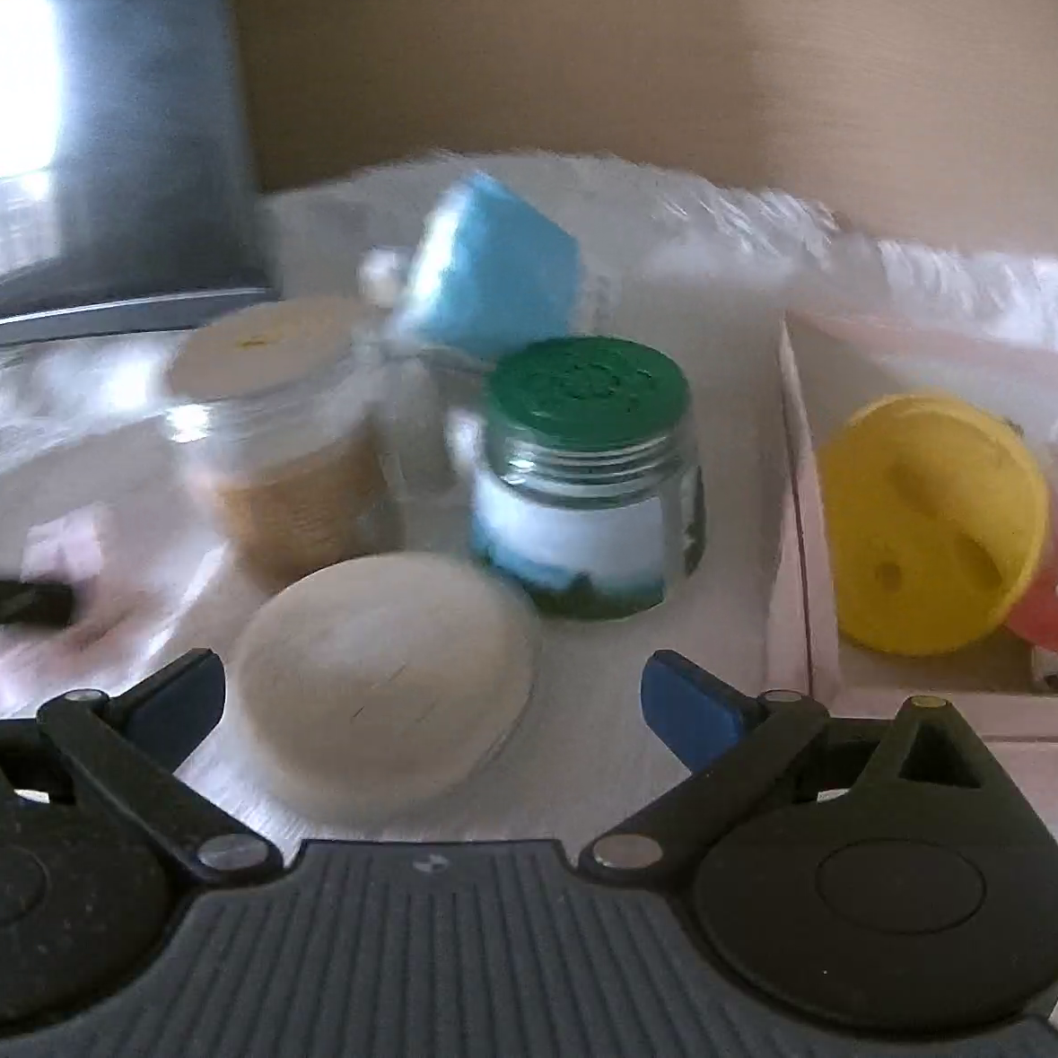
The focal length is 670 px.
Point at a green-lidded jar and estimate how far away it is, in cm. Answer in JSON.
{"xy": [589, 504], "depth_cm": 18.9}
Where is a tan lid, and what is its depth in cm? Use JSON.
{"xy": [265, 346], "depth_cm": 21.7}
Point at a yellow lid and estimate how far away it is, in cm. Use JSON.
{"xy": [938, 501], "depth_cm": 19.5}
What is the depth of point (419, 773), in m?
0.159
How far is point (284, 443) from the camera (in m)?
0.204
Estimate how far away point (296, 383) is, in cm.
19.7
